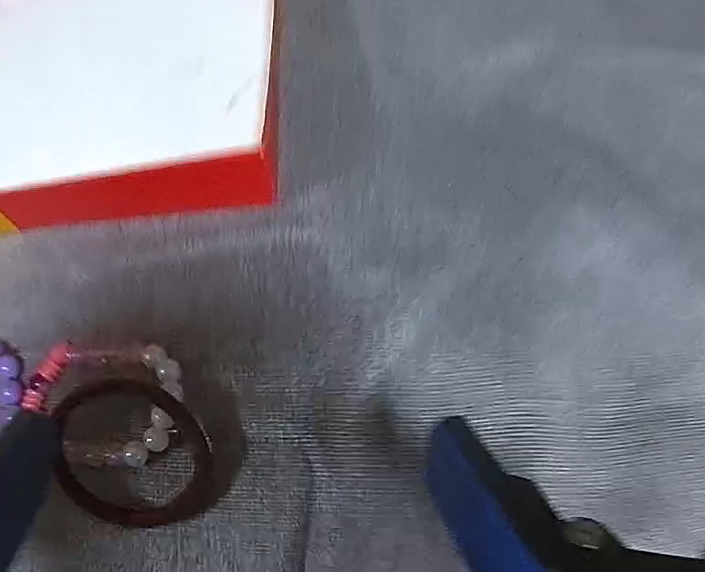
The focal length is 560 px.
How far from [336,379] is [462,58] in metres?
0.173

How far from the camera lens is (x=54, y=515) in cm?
14.9

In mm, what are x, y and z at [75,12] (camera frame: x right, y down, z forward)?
(-174, -182, 303)

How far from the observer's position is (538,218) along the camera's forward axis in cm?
20.0

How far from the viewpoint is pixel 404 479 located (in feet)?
0.507

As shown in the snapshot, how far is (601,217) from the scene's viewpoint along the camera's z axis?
0.199 m

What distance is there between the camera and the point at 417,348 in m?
0.174

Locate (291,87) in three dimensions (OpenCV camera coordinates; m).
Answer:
(-0.026, -0.092, 0.248)

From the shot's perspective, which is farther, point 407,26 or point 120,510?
point 407,26

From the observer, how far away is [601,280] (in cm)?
18.4

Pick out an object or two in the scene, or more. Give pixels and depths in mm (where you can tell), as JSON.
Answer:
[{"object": "white floor", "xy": [81, 88], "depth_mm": 255}, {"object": "dark red bangle", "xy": [136, 452]}]

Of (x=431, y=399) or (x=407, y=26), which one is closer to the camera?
(x=431, y=399)

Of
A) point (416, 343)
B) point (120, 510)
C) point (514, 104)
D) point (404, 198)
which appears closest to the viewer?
point (120, 510)

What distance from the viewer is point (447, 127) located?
0.229 m

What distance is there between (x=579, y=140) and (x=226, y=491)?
193mm

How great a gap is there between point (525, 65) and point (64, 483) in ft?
0.862

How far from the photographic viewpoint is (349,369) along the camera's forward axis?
172 millimetres

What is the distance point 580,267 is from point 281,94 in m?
0.150
